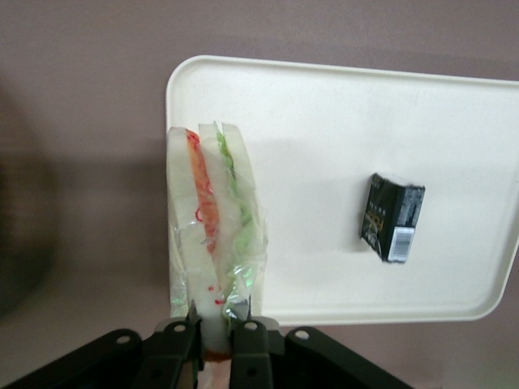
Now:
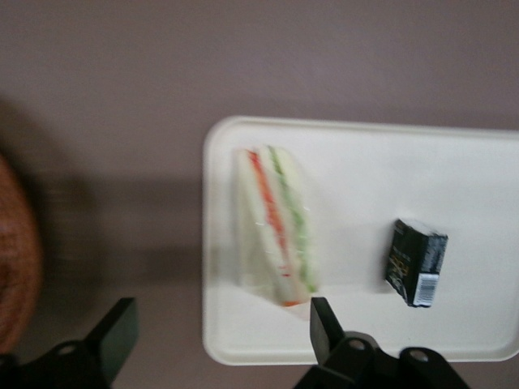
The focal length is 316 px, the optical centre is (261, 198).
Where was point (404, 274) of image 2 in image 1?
[379, 229]
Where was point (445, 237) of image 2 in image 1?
[422, 188]
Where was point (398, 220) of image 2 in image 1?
[375, 174]
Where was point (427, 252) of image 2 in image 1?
[403, 204]
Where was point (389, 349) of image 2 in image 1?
[364, 309]
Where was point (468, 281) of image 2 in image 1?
[445, 239]
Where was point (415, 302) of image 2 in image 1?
[390, 257]
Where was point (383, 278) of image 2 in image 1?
[359, 236]
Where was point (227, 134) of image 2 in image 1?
[190, 76]
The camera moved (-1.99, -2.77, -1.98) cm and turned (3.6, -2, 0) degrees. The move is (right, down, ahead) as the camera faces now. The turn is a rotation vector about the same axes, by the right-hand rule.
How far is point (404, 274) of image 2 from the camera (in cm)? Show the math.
In image 1: (379, 229)
Lens distortion: small
Without the rotation = (379, 229) rotated by (-3.6, 2, 0) degrees = (393, 250)
Disparity in y = 250 − 274 = -24 px
Pixels from centre = 250 − 198 = 52 px
Depth = (focal length × move down − pixels from centre × move ahead) ÷ disparity = (316 × (-2.77) − 52 × (-1.98)) ÷ (-24) = (-875.32 − (-102.96)) ÷ (-24) = -772.36 ÷ (-24) = 32.2 cm
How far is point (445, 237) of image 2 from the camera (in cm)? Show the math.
In image 1: (422, 188)
Lens distortion: small
Without the rotation = (422, 188) rotated by (-3.6, 2, 0) degrees = (436, 208)
Disparity in y = 208 − 237 = -29 px
Pixels from centre = 208 − 198 = 10 px
Depth = (focal length × move down − pixels from centre × move ahead) ÷ disparity = (316 × (-2.77) − 10 × (-1.98)) ÷ (-29) = (-875.32 − (-19.8)) ÷ (-29) = -855.52 ÷ (-29) = 29.5 cm
